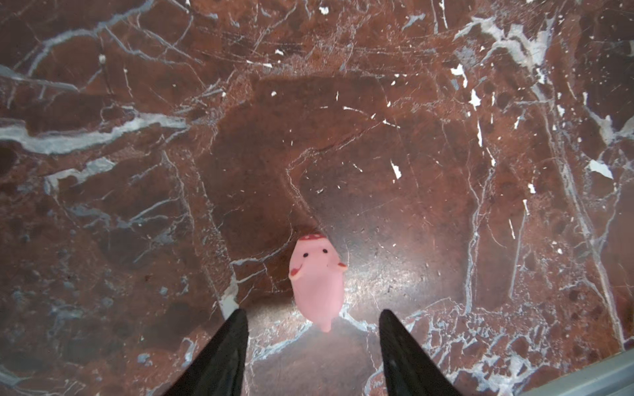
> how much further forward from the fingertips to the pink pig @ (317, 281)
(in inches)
around 1.1 inches
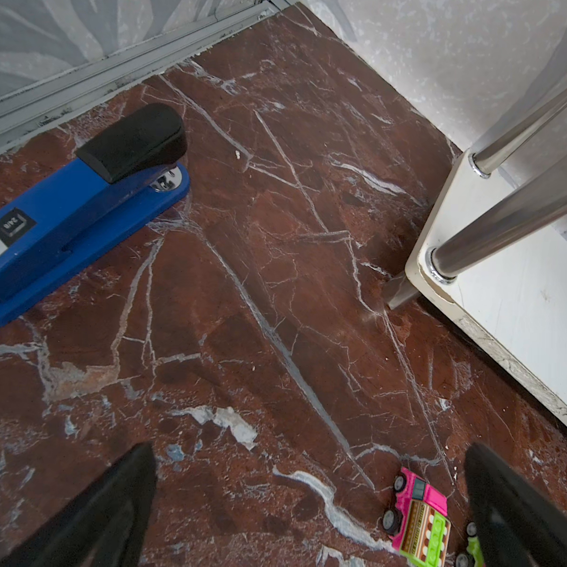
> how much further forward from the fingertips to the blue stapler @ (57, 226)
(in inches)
around 4.0 inches
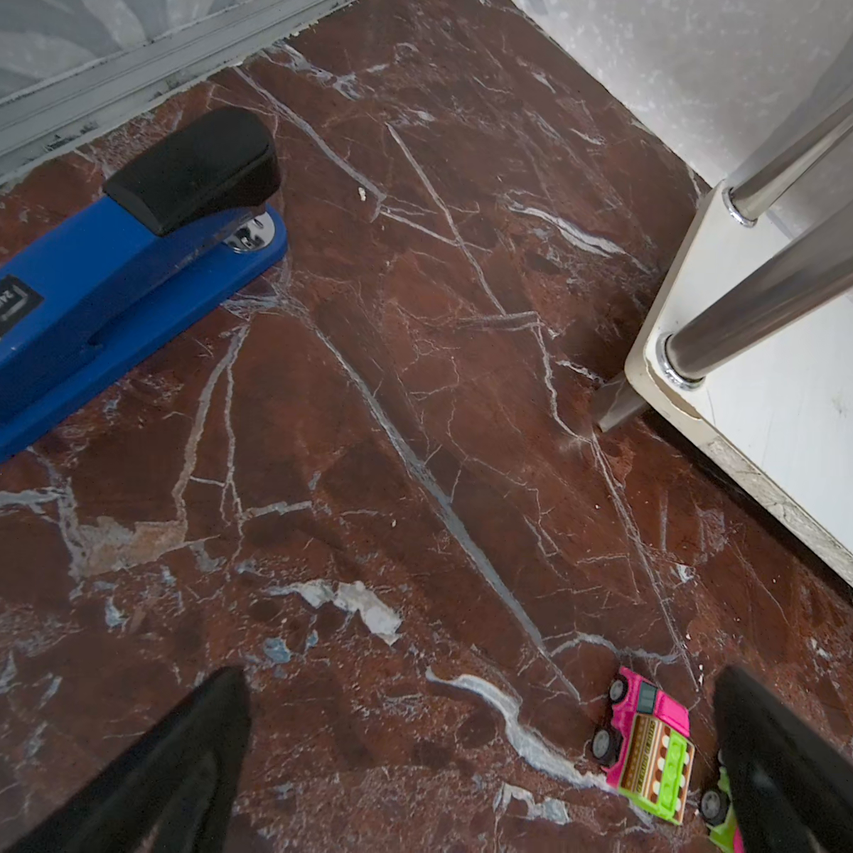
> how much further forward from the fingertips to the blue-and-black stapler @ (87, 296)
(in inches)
around 4.0 inches
